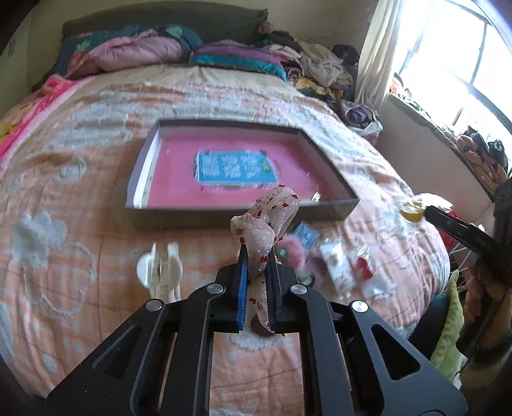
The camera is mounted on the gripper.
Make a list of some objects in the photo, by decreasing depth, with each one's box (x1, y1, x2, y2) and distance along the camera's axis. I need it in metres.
1. pile of clothes: [256, 21, 359, 102]; 1.377 m
2. striped pillow: [189, 41, 287, 81]; 0.905 m
3. blue card packet: [196, 151, 278, 186]; 0.304 m
4. pink cardboard box: [125, 120, 359, 230]; 0.274 m
5. blue card packet: [292, 221, 320, 252]; 0.225 m
6. clear plastic packet: [319, 241, 356, 297]; 0.221 m
7. clear plastic packet: [348, 244, 396, 299]; 0.212 m
8. pink pom-pom hair tie: [275, 235, 306, 270]; 0.178 m
9. white plastic hair clip: [137, 242, 183, 303]; 0.141 m

